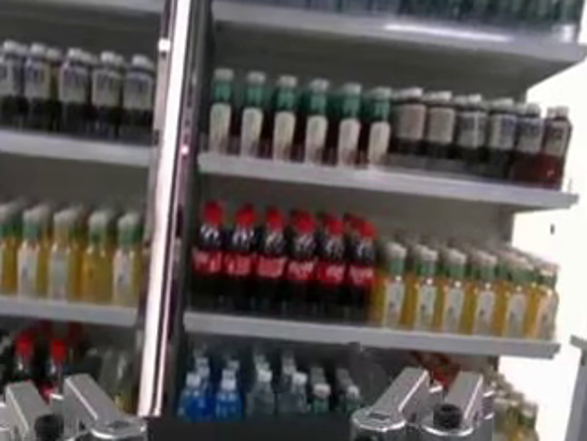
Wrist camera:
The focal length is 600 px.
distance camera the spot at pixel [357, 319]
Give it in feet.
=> 4.5
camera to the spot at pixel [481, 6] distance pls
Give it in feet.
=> 4.7
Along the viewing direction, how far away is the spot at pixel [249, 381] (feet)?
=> 4.5
